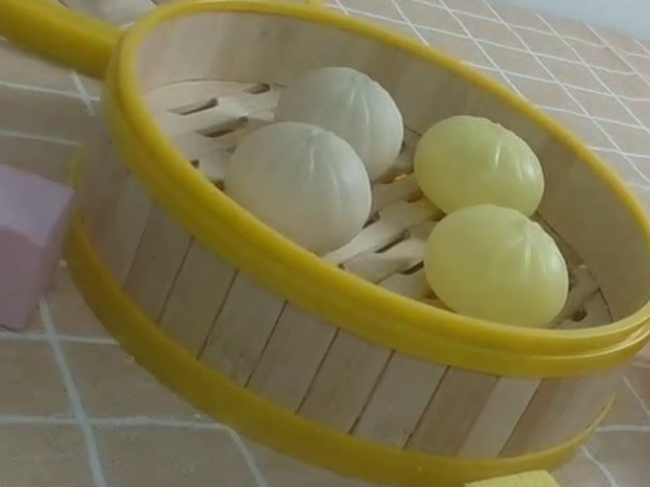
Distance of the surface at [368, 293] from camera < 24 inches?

yes

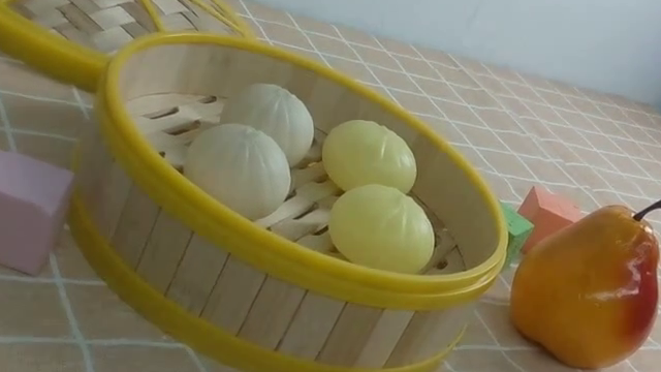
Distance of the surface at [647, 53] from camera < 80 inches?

yes

